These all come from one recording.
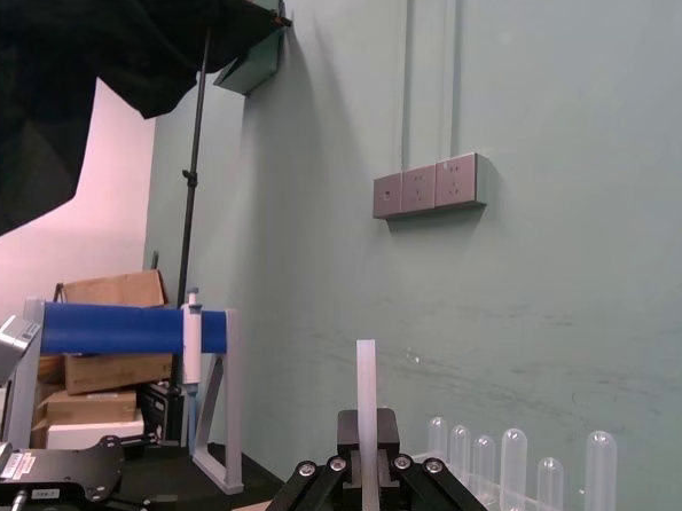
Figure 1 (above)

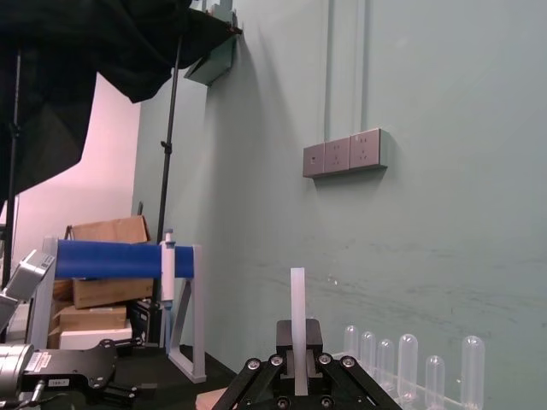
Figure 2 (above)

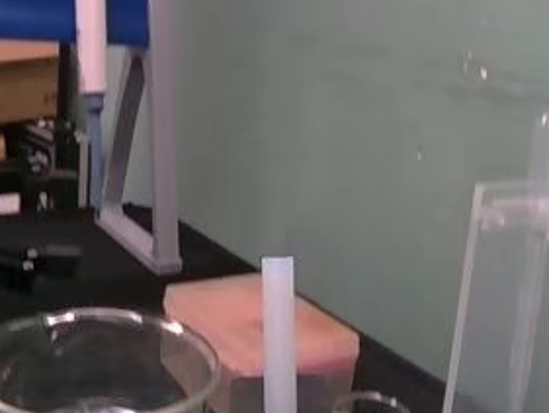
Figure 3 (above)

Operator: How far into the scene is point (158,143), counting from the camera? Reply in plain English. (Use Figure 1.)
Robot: Approximately 250 centimeters.
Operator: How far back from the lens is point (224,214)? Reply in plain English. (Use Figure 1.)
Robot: That's 168 centimeters.
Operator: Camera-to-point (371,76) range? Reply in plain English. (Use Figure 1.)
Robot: 107 centimeters.
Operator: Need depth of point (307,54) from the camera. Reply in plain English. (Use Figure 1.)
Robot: Approximately 131 centimeters.
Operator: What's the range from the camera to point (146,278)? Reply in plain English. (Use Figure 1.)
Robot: Around 175 centimeters.
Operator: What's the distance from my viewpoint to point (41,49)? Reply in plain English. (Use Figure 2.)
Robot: 113 centimeters.
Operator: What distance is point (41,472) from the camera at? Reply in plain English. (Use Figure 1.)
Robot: Around 39 centimeters.
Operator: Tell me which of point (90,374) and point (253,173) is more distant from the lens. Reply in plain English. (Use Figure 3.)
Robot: That would be point (253,173).
